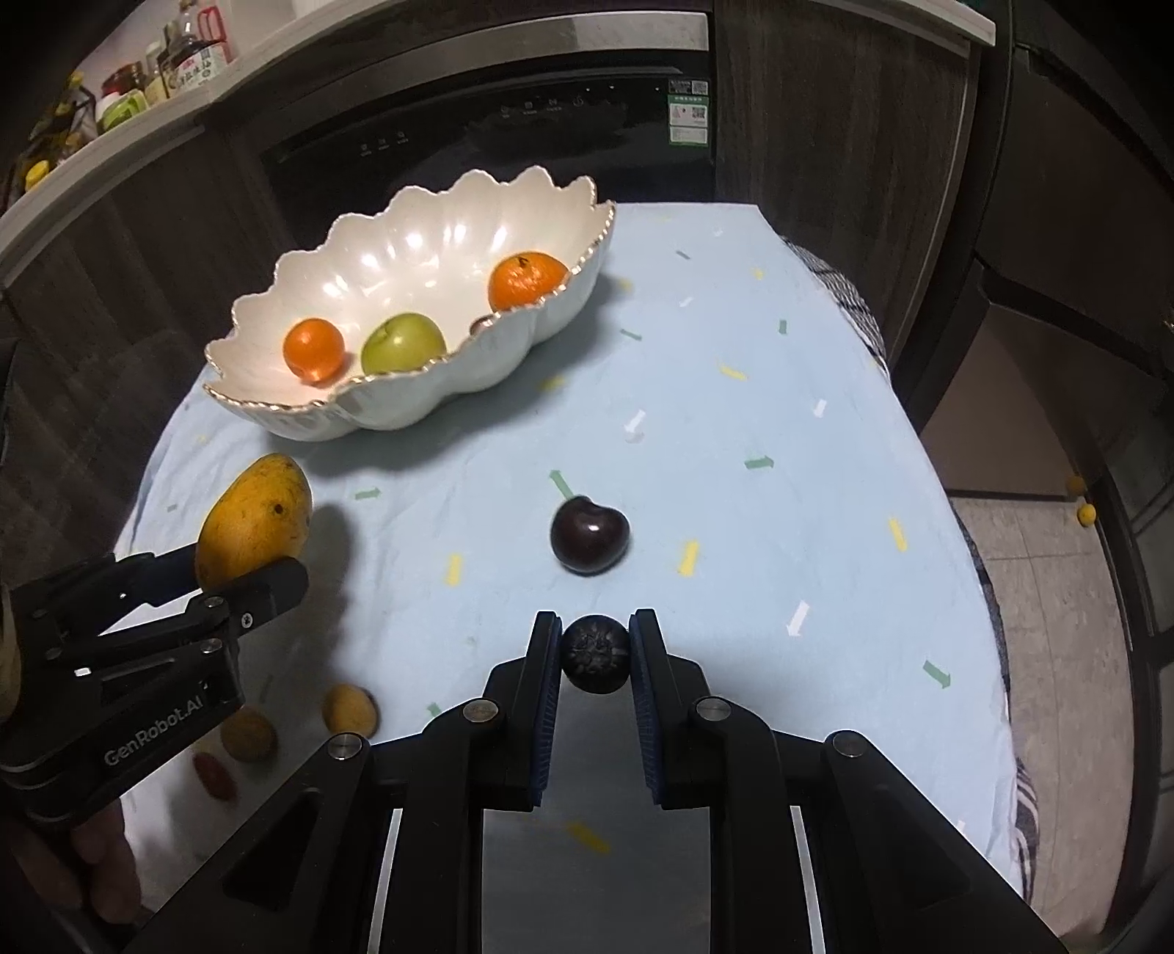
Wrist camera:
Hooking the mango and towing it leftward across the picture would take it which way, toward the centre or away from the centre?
Away from the centre.
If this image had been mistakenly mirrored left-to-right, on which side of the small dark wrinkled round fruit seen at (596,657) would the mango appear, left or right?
Right.
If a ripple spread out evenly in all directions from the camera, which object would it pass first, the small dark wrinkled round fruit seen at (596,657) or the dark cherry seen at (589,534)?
The small dark wrinkled round fruit.
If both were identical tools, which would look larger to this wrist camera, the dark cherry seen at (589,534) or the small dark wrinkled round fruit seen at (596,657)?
The small dark wrinkled round fruit.
